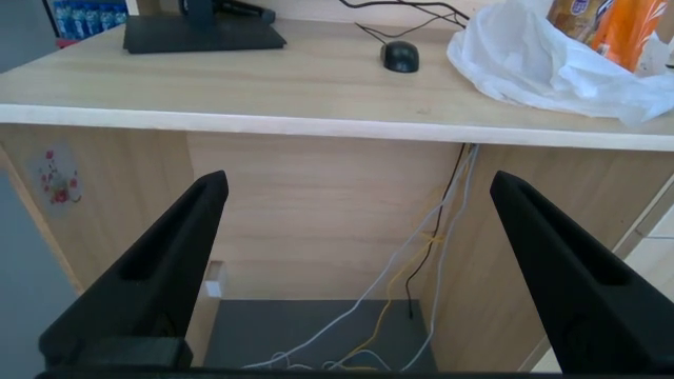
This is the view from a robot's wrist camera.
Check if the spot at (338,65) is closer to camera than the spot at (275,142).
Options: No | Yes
Yes
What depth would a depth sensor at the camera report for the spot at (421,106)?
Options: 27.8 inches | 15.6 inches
15.6 inches
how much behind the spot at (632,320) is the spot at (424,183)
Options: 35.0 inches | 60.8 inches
35.0 inches
